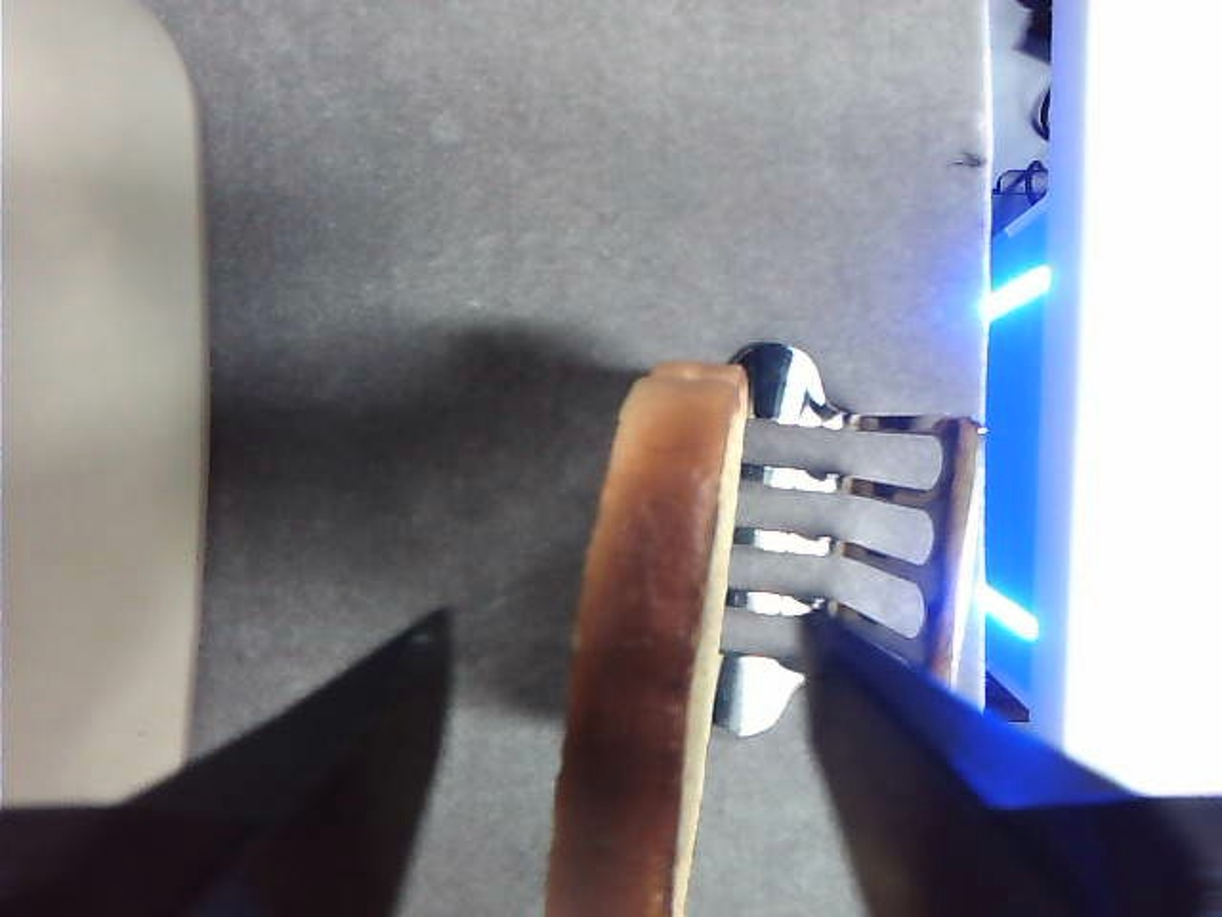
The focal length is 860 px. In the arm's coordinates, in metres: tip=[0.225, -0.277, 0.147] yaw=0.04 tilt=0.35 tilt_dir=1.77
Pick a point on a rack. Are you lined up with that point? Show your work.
Rack: pixel (852, 547)
Going straight down, the gripper lands at: (632, 667)
Offset right in the picture: about 0.059 m
Offset up in the picture: about 0.003 m
Picture right, in the arm's axes = (cos(yaw), sin(yaw)) = (cos(0.04), sin(0.04)) = (0.999, 0.040)
Picture up, in the arm's axes = (-sin(yaw), cos(yaw)) = (-0.040, 0.999)
Move = offset right * picture right + offset up * picture up = 0.059 * (0.999, 0.040) + 0.003 * (-0.040, 0.999) = (0.059, 0.005) m
New position = tip + move = (0.225, -0.277) + (0.059, 0.005) = (0.284, -0.272) m
Distance to move = sqrt(0.059^2 + 0.005^2) = 0.059 m
Lined up (within 0.02 m)? 0.059 >= 0.02, so no
